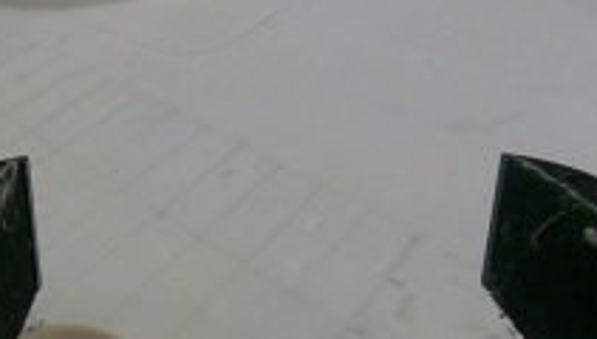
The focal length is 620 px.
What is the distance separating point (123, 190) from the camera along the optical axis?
0.745 feet

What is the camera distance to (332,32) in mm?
323

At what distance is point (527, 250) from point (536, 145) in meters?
0.17

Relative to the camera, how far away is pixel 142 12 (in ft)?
1.09

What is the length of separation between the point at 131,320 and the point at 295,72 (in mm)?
151

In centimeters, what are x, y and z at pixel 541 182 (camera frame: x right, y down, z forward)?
(3.4, 0.2, 9.4)

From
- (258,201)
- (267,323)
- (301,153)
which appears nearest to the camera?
(267,323)

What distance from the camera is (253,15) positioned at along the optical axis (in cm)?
33.5

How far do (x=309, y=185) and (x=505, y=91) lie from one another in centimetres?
10.8

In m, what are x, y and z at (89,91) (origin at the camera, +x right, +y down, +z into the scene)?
(-0.097, -0.036, 0.274)

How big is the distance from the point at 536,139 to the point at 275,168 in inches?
4.17

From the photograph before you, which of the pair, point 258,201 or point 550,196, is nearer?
point 550,196

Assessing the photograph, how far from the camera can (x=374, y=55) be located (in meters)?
0.31

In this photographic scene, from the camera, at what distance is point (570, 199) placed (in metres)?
0.09

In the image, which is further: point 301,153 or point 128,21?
point 128,21

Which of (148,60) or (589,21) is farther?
(589,21)

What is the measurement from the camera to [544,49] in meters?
0.32

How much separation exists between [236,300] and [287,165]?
2.66 inches

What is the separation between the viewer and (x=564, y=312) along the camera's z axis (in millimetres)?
90

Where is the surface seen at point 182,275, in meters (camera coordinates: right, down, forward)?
(-0.039, 0.035, 0.200)

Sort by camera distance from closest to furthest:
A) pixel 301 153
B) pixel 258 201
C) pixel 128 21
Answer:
pixel 258 201, pixel 301 153, pixel 128 21

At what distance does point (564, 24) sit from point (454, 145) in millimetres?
125

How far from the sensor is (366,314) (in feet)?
0.64
